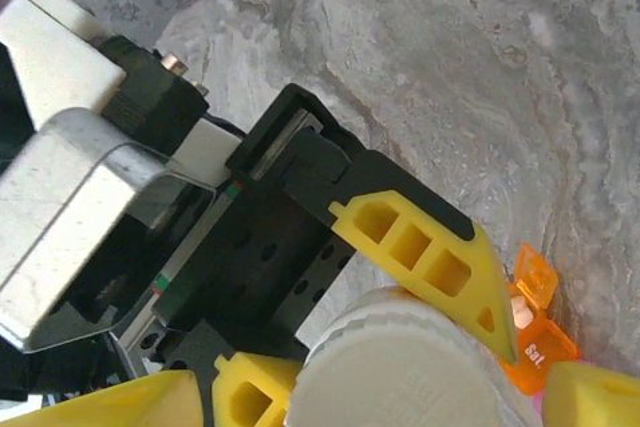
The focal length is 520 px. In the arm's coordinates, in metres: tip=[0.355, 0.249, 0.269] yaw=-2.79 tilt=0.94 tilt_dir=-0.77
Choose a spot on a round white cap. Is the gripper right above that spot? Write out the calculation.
Round white cap: pixel (395, 420)
Where the gripper would land: (377, 391)
Gap right in the picture ≈ 0.001 m
Gap up in the picture ≈ -0.005 m
Picture right, in the arm's axes = (cos(yaw), sin(yaw)) = (cos(-2.79), sin(-2.79)) = (-0.939, -0.344)
Picture up, in the arm's axes = (-sin(yaw), cos(yaw)) = (0.344, -0.939)
Move = gap right × picture right + gap up × picture up = 0.001 × (-0.939, -0.344) + (-0.005) × (0.344, -0.939) = (-0.003, 0.004) m
New position = tip + move = (0.355, 0.249) + (-0.003, 0.004) = (0.352, 0.253) m
Length of the move = √((-0.003)² + 0.004²) = 0.005 m
Lined up (within 0.02 m)? 0.005 < 0.02, so yes
